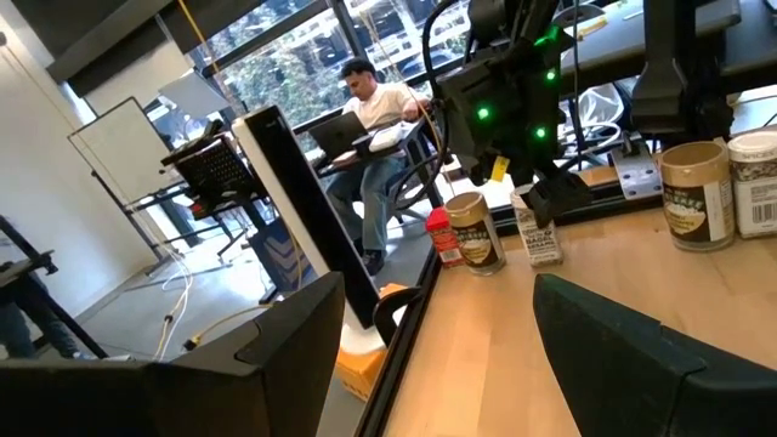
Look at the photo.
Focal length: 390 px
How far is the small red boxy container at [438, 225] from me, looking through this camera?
Around 59.2cm.
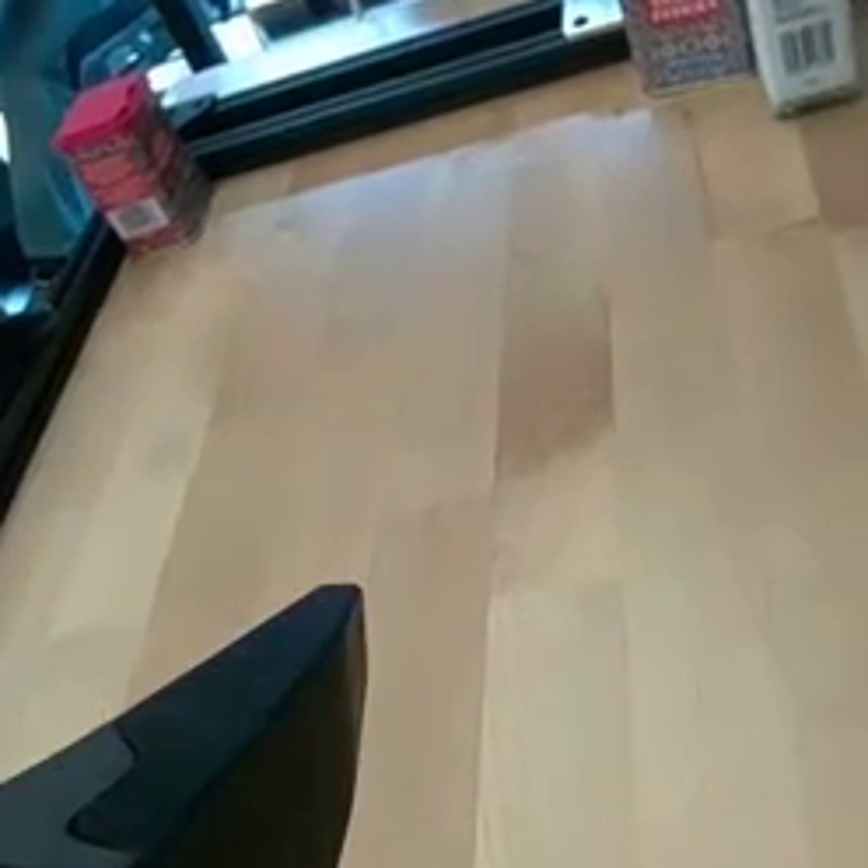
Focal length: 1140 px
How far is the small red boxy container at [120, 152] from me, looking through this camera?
Around 61.2cm.
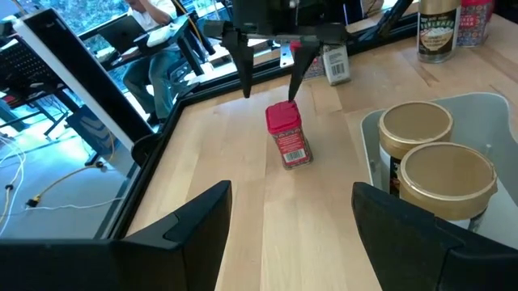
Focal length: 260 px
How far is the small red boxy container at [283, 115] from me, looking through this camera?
Around 36.2cm.
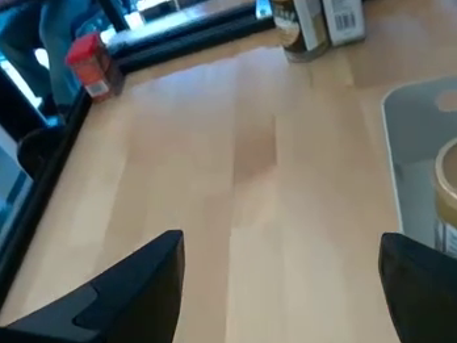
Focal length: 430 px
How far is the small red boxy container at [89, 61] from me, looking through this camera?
Around 60.8cm.
